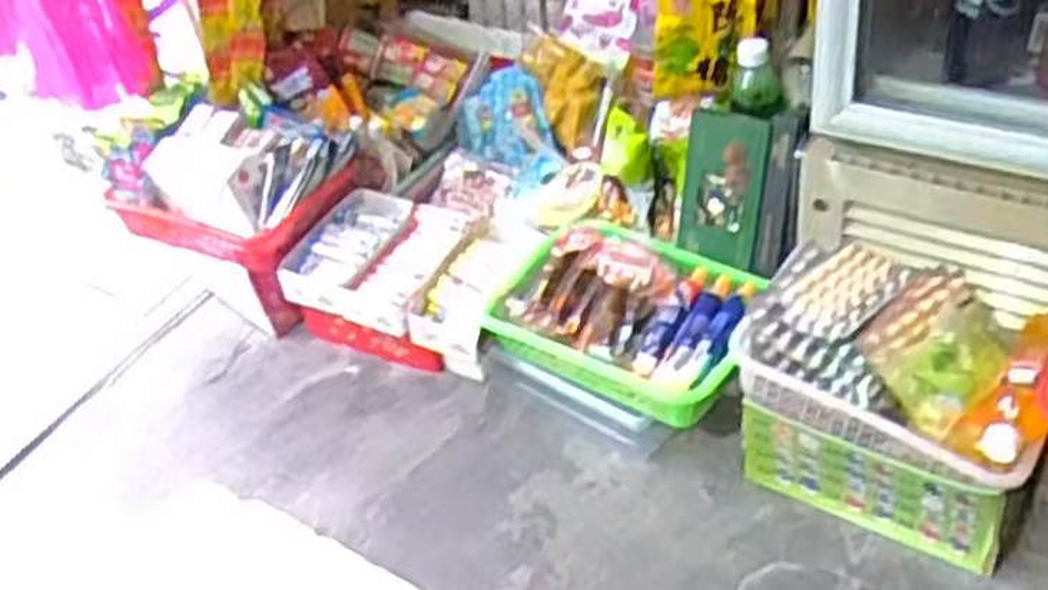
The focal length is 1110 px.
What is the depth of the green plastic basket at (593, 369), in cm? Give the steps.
Opposite edges: (499, 283), (733, 373)
True size ≈ 26.5 cm
Apparent size = sqrt((733 - 499)^2 + (373 - 283)^2) = 251 px
Depth = focal length * true size / apparent size = 1110 * 26.5 / 251 = 117.2 cm
